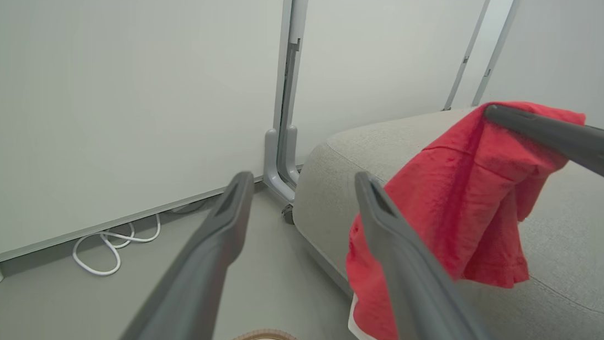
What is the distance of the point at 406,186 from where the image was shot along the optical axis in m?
0.206

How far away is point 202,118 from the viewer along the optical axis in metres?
0.675

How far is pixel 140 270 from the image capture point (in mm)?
639

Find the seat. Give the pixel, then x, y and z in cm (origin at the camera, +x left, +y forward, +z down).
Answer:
[578, 291], at (-31.3, 28.2, 13.8)

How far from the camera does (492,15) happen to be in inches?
46.31

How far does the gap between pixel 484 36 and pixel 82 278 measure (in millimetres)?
1755

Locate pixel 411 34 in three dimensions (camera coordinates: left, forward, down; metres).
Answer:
(-0.420, 0.987, -0.519)

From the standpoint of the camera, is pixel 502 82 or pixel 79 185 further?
pixel 502 82

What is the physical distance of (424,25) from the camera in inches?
39.45

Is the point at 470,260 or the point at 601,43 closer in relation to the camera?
the point at 470,260

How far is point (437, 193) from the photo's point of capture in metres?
0.189

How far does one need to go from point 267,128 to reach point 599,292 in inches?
29.40

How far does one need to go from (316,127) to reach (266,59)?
320mm

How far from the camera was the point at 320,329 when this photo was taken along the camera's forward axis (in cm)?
56.8

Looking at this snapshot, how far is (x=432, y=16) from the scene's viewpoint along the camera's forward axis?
1.006 metres

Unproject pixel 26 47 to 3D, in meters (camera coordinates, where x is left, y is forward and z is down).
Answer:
(0.451, 0.425, -0.199)

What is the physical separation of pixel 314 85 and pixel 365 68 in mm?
228

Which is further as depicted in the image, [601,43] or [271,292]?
[601,43]
